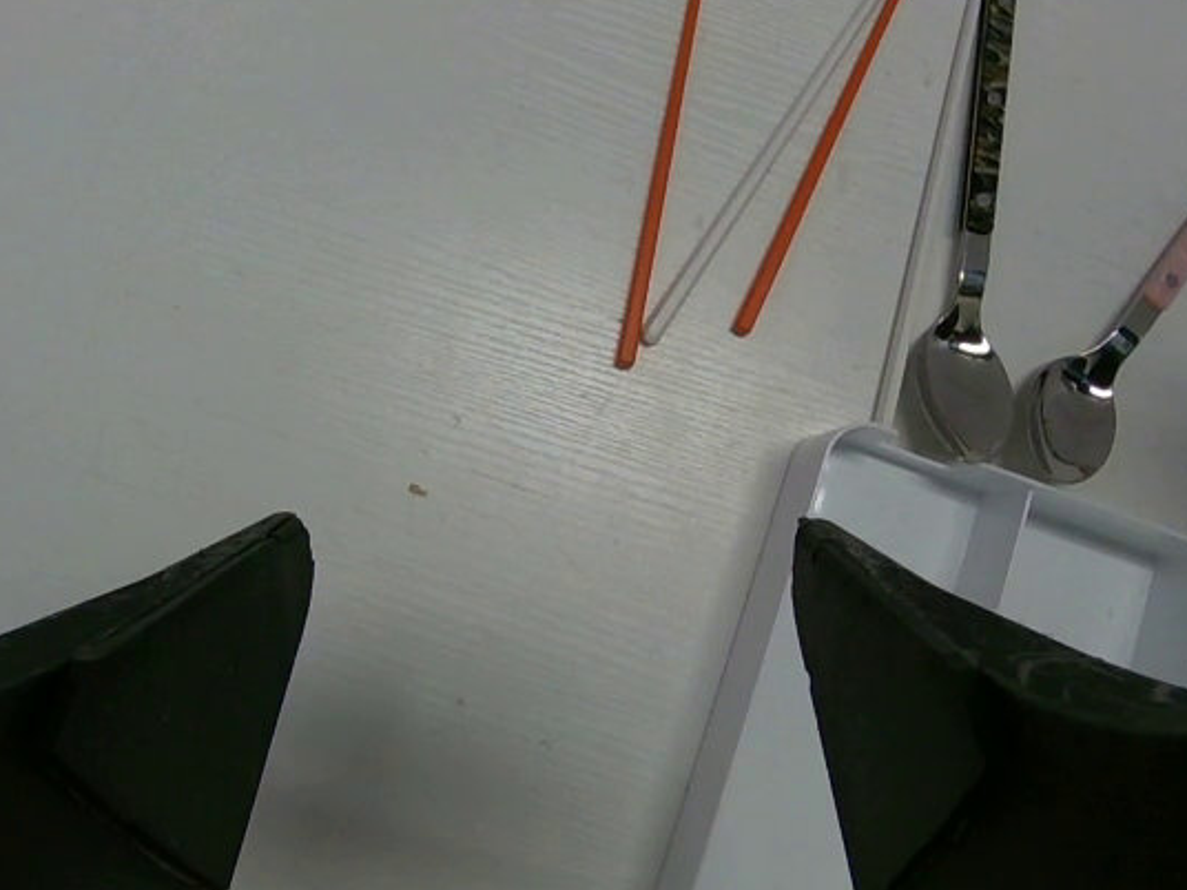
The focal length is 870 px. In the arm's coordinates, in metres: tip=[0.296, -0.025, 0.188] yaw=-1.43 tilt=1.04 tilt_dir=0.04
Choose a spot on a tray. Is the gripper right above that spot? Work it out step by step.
Tray: pixel (756, 884)
Where the gripper would land: (492, 551)
Offset right in the picture ≈ 0.099 m
Offset up in the picture ≈ -0.123 m
Picture right, in the arm's axes = (cos(yaw), sin(yaw)) = (cos(-1.43), sin(-1.43)) = (0.140, -0.990)
Picture up, in the arm's axes = (-sin(yaw), cos(yaw)) = (0.990, 0.140)
Move = offset right * picture right + offset up * picture up = 0.099 * (0.140, -0.990) + (-0.123) * (0.990, 0.140) = (-0.108, -0.115) m
Goal = tip + move = (0.296, -0.025) + (-0.108, -0.115) = (0.188, -0.140) m
Distance to move = sqrt((-0.108)^2 + (-0.115)^2) = 0.158 m
Lined up (within 0.02 m)? 0.158 >= 0.02, so no
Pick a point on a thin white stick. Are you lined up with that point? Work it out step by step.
Thin white stick: pixel (711, 242)
Where the gripper would land: (492, 551)
Offset right in the picture ≈ 0.085 m
Offset up in the picture ≈ 0.122 m
Picture right, in the arm's axes = (cos(yaw), sin(yaw)) = (cos(-1.43), sin(-1.43)) = (0.140, -0.990)
Picture up, in the arm's axes = (-sin(yaw), cos(yaw)) = (0.990, 0.140)
Move = offset right * picture right + offset up * picture up = 0.085 * (0.140, -0.990) + 0.122 * (0.990, 0.140) = (0.133, -0.067) m
Goal = tip + move = (0.296, -0.025) + (0.133, -0.067) = (0.429, -0.092) m
Distance to move = sqrt(0.133^2 + (-0.067)^2) = 0.149 m
Lined up (within 0.02 m)? 0.149 >= 0.02, so no
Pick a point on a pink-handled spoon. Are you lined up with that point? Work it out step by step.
Pink-handled spoon: pixel (1070, 419)
Where the gripper would land: (492, 551)
Offset right in the picture ≈ 0.223 m
Offset up in the picture ≈ 0.051 m
Picture right, in the arm's axes = (cos(yaw), sin(yaw)) = (cos(-1.43), sin(-1.43)) = (0.140, -0.990)
Picture up, in the arm's axes = (-sin(yaw), cos(yaw)) = (0.990, 0.140)
Move = offset right * picture right + offset up * picture up = 0.223 * (0.140, -0.990) + 0.051 * (0.990, 0.140) = (0.082, -0.214) m
Goal = tip + move = (0.296, -0.025) + (0.082, -0.214) = (0.378, -0.239) m
Distance to move = sqrt(0.082^2 + (-0.214)^2) = 0.229 m
Lined up (within 0.02 m)? 0.229 >= 0.02, so no
